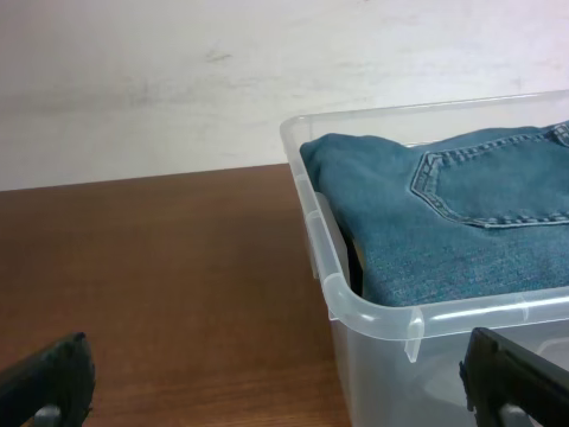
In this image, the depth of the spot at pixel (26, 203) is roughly 574 millimeters.
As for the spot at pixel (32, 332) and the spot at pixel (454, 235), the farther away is the spot at pixel (32, 332).
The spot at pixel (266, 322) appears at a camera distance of 336 millimeters.
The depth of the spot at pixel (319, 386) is 279 millimeters.
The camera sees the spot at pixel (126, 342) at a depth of 328 millimeters.
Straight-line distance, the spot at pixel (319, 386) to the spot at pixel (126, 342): 169 millimeters.
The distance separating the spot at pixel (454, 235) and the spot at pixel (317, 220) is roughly 80 millimeters.
